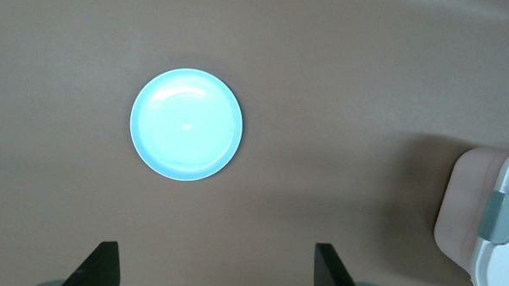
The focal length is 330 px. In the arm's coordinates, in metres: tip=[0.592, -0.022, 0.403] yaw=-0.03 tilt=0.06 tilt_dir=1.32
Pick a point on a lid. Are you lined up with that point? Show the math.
Lid: pixel (490, 257)
Going straight down, the gripper lands at: (229, 165)
Error right in the image ≈ 0.338 m
Error up in the image ≈ -0.108 m
Image right, in the arm's axes = (cos(yaw), sin(yaw)) = (cos(-0.03), sin(-0.03)) = (1.000, -0.030)
Image up, in the arm's axes = (-sin(yaw), cos(yaw)) = (0.030, 1.000)
Move = error right × image right + error up × image up = 0.338 × (1.000, -0.030) + (-0.108) × (0.030, 1.000) = (0.335, -0.118) m
Target = tip + move = (0.592, -0.022) + (0.335, -0.118) = (0.927, -0.140) m
Length of the move = √(0.335² + (-0.118)²) = 0.355 m
Lined up (within 0.02 m)? 0.355 ≥ 0.02, so no
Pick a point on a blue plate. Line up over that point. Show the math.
Blue plate: pixel (186, 119)
Going straight down, the gripper lands at: (229, 165)
Error right in the image ≈ -0.070 m
Error up in the image ≈ 0.080 m
Image right, in the arm's axes = (cos(yaw), sin(yaw)) = (cos(-0.03), sin(-0.03)) = (1.000, -0.030)
Image up, in the arm's axes = (-sin(yaw), cos(yaw)) = (0.030, 1.000)
Move = error right × image right + error up × image up = -0.070 × (1.000, -0.030) + 0.080 × (0.030, 1.000) = (-0.068, 0.082) m
Target = tip + move = (0.592, -0.022) + (-0.068, 0.082) = (0.524, 0.060) m
Length of the move = √((-0.068)² + 0.082²) = 0.107 m
Lined up to begin with (within 0.02 m)? 0.107 ≥ 0.02, so no
